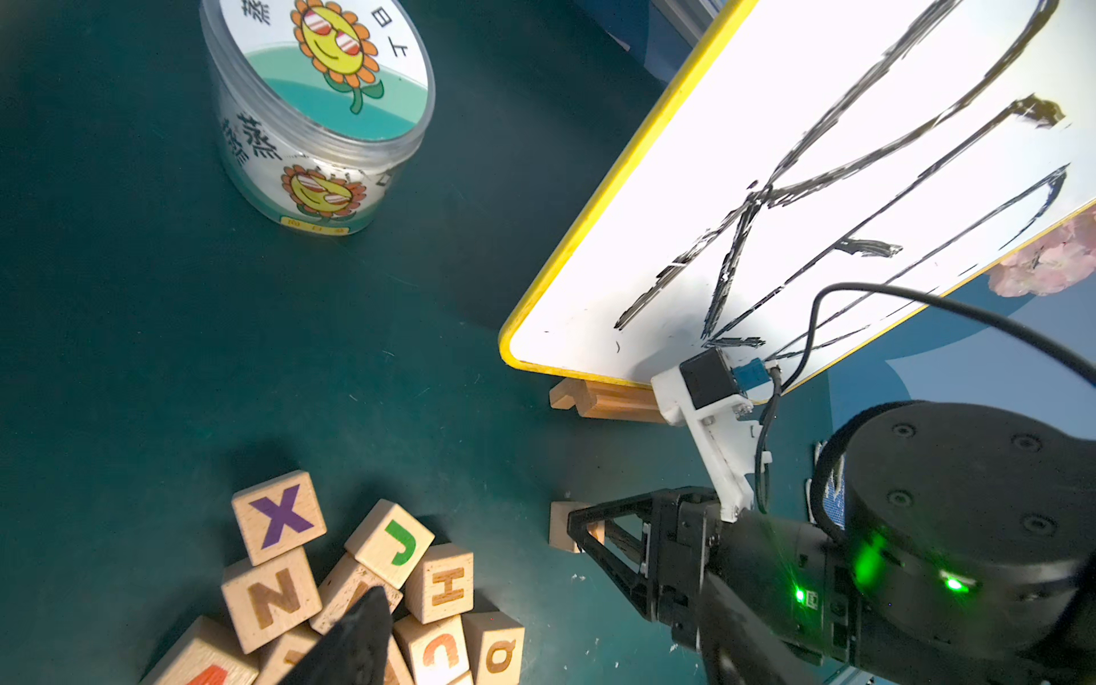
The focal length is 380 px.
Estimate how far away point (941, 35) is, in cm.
13.5
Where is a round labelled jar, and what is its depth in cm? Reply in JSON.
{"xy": [321, 72], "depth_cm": 14.7}
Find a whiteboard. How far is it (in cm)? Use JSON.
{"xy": [873, 141], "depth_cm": 16.5}
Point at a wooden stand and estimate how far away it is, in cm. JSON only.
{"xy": [603, 401], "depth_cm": 25.4}
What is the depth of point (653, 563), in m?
0.204
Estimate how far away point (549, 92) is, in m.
0.346
